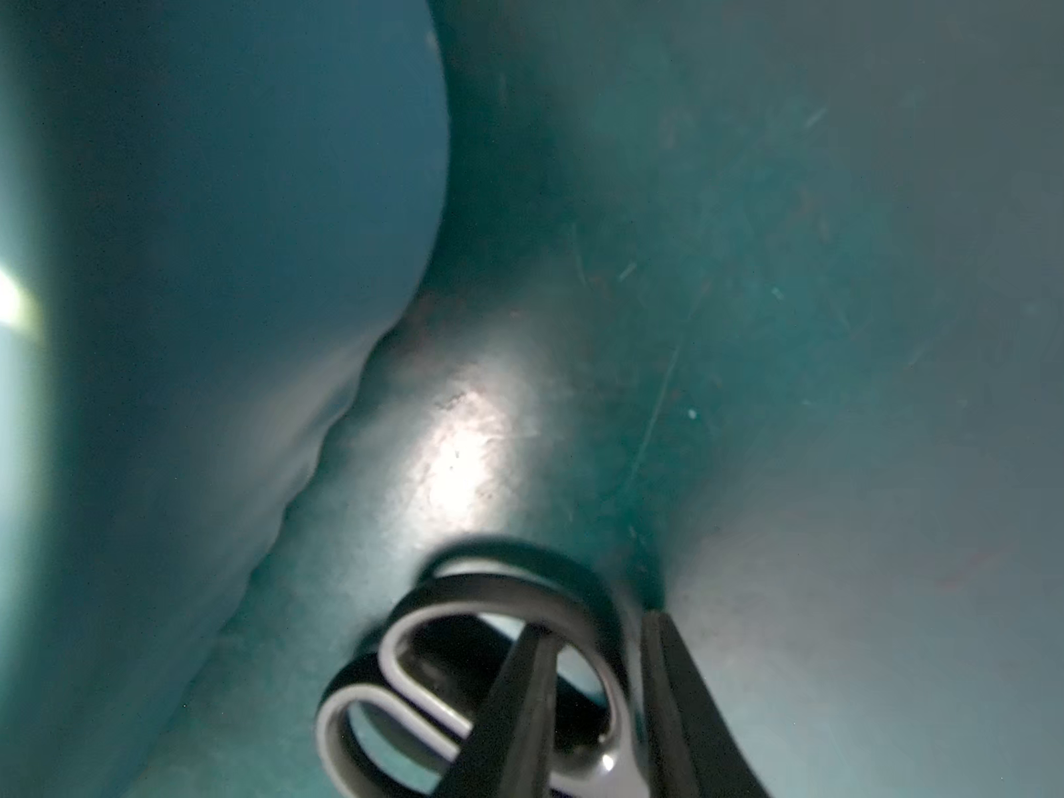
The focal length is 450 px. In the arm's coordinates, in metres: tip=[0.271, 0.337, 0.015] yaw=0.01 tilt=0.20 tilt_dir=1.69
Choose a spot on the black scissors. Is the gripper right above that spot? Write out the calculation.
Black scissors: pixel (488, 593)
Where the gripper would land: (577, 650)
Offset right in the image ≈ -0.018 m
Offset up in the image ≈ 0.015 m
Image right, in the arm's axes = (cos(yaw), sin(yaw)) = (cos(0.01), sin(0.01)) = (1.000, 0.010)
Image up, in the arm's axes = (-sin(yaw), cos(yaw)) = (-0.010, 1.000)
Move = offset right × image right + offset up × image up = -0.018 × (1.000, 0.010) + 0.015 × (-0.010, 1.000) = (-0.018, 0.015) m
New position = tip + move = (0.271, 0.337) + (-0.018, 0.015) = (0.253, 0.352) m
Length of the move = √((-0.018)² + 0.015²) = 0.023 m
Lined up (within 0.02 m)? 0.023 ≥ 0.02, so no
